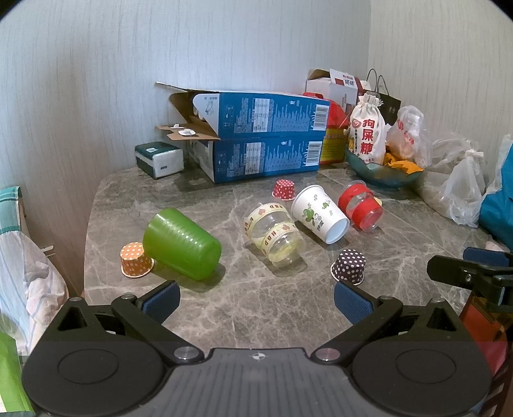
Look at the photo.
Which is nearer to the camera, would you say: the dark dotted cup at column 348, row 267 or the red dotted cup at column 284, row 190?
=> the dark dotted cup
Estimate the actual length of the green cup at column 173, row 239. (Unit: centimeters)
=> 9.7 cm
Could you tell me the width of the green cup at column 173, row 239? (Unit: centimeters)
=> 6.2 cm
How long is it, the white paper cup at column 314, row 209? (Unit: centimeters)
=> 9.7 cm
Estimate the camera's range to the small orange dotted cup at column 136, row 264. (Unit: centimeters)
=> 27.8 cm
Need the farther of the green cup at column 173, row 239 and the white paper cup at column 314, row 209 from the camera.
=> the white paper cup
